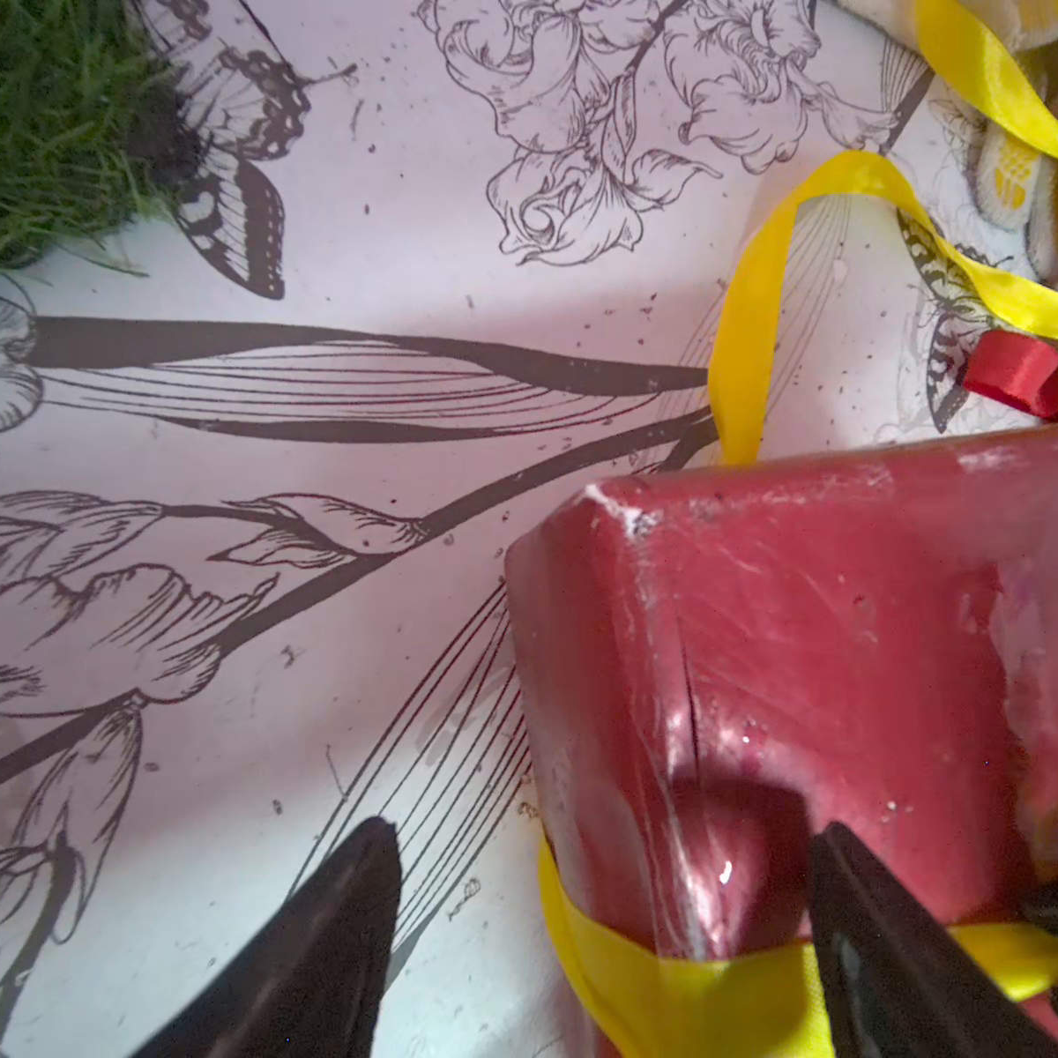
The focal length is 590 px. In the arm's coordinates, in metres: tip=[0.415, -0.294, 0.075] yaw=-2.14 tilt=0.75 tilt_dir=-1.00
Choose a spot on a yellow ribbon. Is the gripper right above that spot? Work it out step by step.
Yellow ribbon: pixel (687, 990)
Spot straight below the gripper: (608, 853)
Error right in the image ~ 0.007 m
Error up in the image ~ -0.015 m
Image right, in the arm's axes = (cos(yaw), sin(yaw)) = (cos(-2.14), sin(-2.14)) = (-0.539, -0.842)
Image up, in the arm's axes = (-sin(yaw), cos(yaw)) = (0.842, -0.539)
Move = error right * image right + error up * image up = 0.007 * (-0.539, -0.842) + (-0.015) * (0.842, -0.539) = (-0.016, 0.002) m
New position = tip + move = (0.415, -0.294) + (-0.016, 0.002) = (0.399, -0.292) m
Distance to move = sqrt((-0.016)**2 + 0.002**2) = 0.016 m
Lined up (within 0.02 m)? 0.016 < 0.02, so yes
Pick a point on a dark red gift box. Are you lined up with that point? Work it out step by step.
Dark red gift box: pixel (889, 640)
Spot straight below the gripper: (608, 853)
Error right in the image ~ 0.044 m
Error up in the image ~ 0.031 m
Image right, in the arm's axes = (cos(yaw), sin(yaw)) = (cos(-2.14), sin(-2.14)) = (-0.539, -0.842)
Image up, in the arm's axes = (-sin(yaw), cos(yaw)) = (0.842, -0.539)
Move = error right * image right + error up * image up = 0.044 * (-0.539, -0.842) + 0.031 * (0.842, -0.539) = (0.002, -0.054) m
New position = tip + move = (0.415, -0.294) + (0.002, -0.054) = (0.417, -0.348) m
Distance to move = sqrt(0.002**2 + (-0.054)**2) = 0.054 m
Lined up (within 0.02 m)? 0.054 >= 0.02, so no
